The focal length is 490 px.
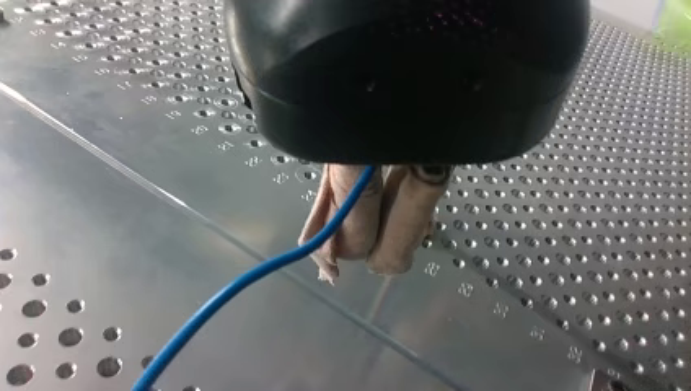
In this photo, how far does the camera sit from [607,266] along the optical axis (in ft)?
0.981

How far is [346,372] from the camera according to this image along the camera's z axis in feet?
0.675

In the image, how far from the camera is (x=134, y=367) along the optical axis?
0.186 m

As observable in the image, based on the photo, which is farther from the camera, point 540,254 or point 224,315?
point 540,254

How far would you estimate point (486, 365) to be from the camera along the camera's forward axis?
226mm

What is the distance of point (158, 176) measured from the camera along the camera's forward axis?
10.27 inches

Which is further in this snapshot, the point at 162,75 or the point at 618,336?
the point at 162,75

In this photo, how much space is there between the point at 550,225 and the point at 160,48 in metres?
0.292

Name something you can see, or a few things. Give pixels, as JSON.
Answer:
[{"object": "blue cable", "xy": [246, 282]}]

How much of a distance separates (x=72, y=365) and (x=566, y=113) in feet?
1.366

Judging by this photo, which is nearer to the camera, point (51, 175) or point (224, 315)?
point (224, 315)

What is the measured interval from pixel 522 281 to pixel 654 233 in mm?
132

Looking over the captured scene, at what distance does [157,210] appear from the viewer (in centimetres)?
24.4

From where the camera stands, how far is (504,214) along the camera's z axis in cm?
31.2

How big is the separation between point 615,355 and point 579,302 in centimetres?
3.3

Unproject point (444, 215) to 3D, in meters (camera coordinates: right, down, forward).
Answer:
(0.056, 0.003, 0.296)

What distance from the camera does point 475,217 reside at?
0.302 m

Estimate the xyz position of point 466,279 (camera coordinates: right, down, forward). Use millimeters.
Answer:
(61, 36, 263)
